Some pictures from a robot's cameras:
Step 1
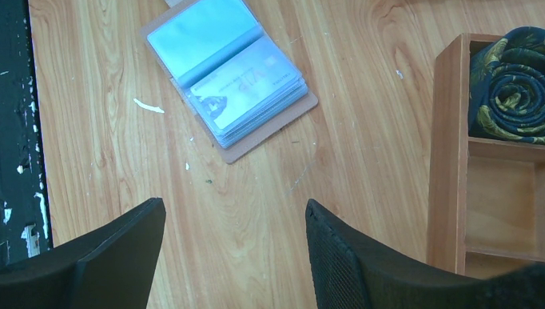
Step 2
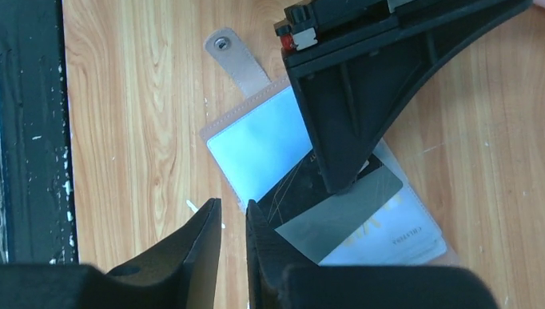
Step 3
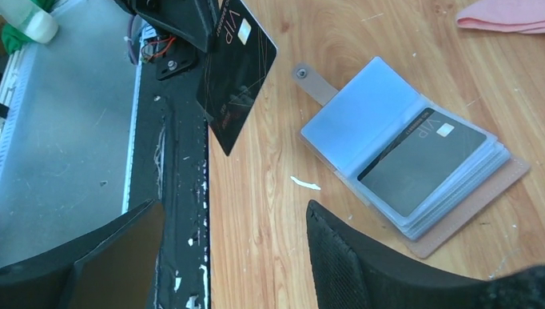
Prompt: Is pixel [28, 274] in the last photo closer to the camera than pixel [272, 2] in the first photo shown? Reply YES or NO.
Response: YES

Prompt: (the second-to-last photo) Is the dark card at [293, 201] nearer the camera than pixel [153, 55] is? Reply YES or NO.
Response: YES

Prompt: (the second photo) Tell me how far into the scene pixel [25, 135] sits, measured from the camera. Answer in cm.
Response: 27.0 cm

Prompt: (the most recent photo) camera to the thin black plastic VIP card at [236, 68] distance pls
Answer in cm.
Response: 18.7 cm

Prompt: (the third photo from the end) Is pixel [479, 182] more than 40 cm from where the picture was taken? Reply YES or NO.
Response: NO

